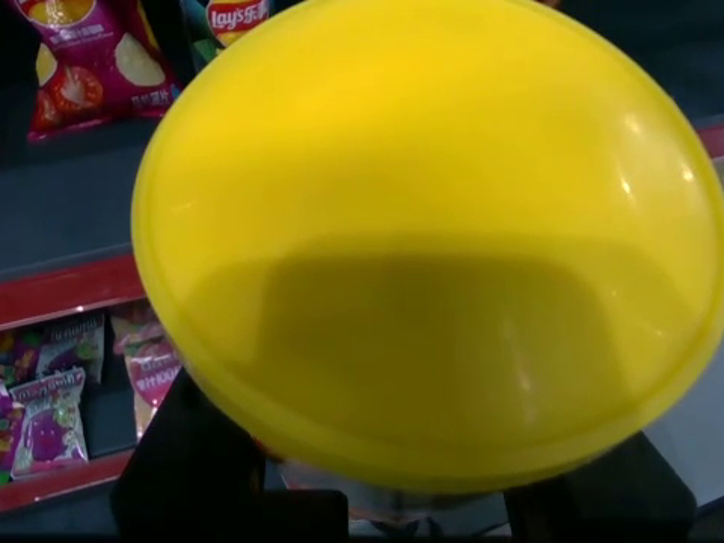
### Find the depth of the surface at column 49, row 82. Give it in cm.
45.8 centimeters

### Check whether the distance from the camera to the surface at column 91, row 272 is below 28 centimeters.
No

### How far is the surface at column 12, row 119 from me, looking through this camera? Give it in cm.
50.2 centimeters

### how far is the surface at column 198, row 38 from the surface at column 12, row 119 in real life
Give it in cm.
29.6 centimeters

